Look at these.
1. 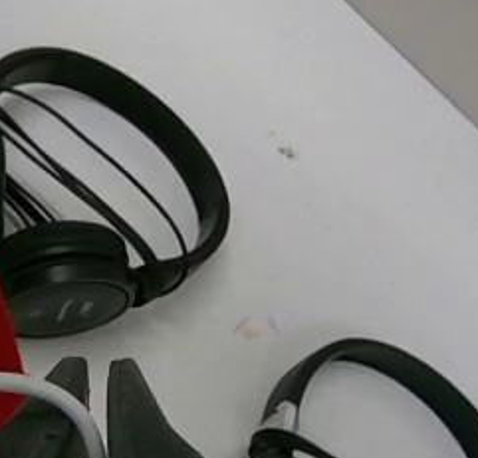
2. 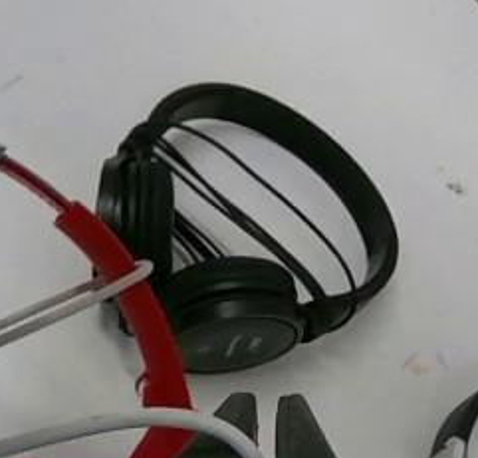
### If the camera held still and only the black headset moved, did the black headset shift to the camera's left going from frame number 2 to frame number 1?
yes

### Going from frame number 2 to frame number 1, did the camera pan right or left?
right

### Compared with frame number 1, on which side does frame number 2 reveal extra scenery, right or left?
left

